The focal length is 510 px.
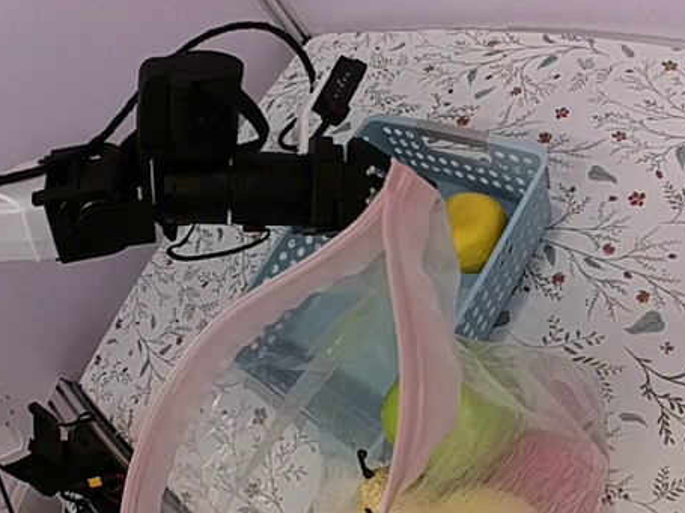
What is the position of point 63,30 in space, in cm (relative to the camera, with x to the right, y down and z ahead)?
(-39.8, -32.0, 61.0)

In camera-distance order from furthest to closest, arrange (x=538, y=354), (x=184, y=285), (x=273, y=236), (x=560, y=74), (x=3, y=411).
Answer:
(x=184, y=285), (x=273, y=236), (x=560, y=74), (x=3, y=411), (x=538, y=354)

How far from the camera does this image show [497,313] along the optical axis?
416 mm

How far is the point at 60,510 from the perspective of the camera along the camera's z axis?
0.58m

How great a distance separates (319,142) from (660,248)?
301 mm

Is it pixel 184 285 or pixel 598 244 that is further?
pixel 184 285

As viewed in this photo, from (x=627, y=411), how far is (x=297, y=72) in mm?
706

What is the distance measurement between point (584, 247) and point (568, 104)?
0.612 ft

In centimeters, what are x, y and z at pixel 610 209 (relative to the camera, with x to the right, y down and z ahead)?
(24.6, -4.5, 42.8)

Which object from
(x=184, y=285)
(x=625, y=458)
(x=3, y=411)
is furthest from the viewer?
(x=184, y=285)

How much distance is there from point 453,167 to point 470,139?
59 millimetres

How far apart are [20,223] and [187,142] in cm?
12.6

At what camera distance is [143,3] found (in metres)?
0.69

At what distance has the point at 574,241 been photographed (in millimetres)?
433

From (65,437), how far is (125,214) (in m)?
0.48

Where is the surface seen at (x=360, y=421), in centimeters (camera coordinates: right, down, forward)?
(1.5, 14.6, 43.9)

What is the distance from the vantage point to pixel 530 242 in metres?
0.42

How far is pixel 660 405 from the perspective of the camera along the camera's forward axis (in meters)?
0.33

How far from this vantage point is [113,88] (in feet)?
2.27

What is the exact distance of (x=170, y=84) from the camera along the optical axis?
0.30 meters

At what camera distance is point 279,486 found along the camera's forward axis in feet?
1.48

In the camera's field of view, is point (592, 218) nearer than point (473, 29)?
Yes

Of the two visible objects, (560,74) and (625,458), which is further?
(560,74)
